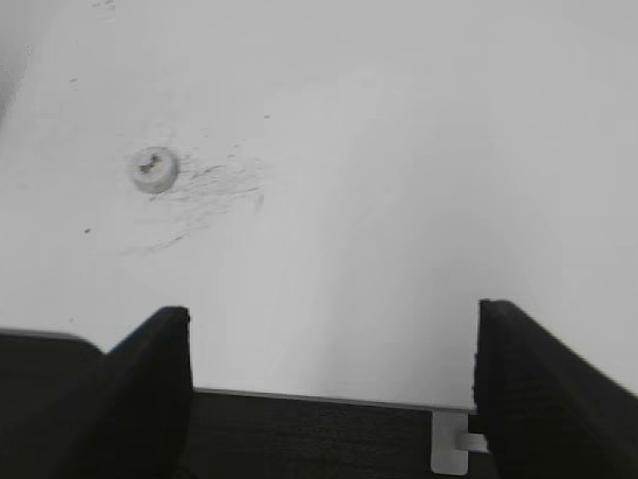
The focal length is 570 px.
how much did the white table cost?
i can't tell the price of the table from a photo.

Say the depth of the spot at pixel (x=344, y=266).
about 34.7 cm

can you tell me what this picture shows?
it's a view of a white, scuffed surface with a small round whitish piece on it, and dark gripper fingers at the bottom corners.

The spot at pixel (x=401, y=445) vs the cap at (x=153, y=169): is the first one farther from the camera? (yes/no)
yes

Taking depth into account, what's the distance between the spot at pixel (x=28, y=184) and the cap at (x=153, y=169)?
about 8.5 cm

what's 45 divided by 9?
it's 5

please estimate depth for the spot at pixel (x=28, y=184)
about 38.5 cm

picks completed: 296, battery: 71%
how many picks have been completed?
296 picks

